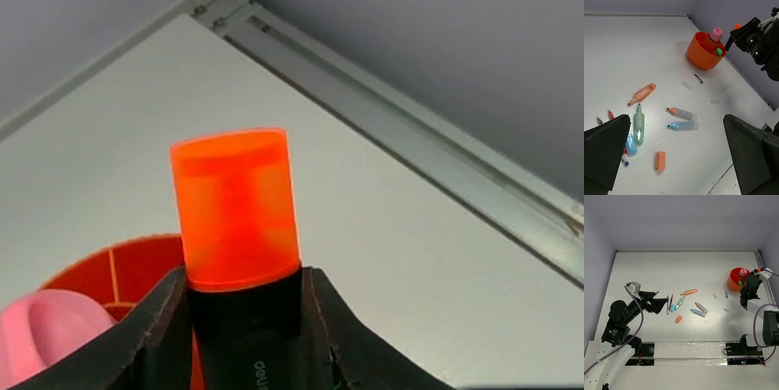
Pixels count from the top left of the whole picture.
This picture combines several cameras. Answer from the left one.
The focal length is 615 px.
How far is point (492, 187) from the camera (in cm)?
34.8
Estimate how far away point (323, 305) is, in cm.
11.8
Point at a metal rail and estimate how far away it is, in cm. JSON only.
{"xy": [485, 195], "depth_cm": 34.6}
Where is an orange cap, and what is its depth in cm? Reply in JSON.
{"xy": [236, 218], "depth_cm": 13.0}
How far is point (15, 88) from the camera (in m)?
0.490
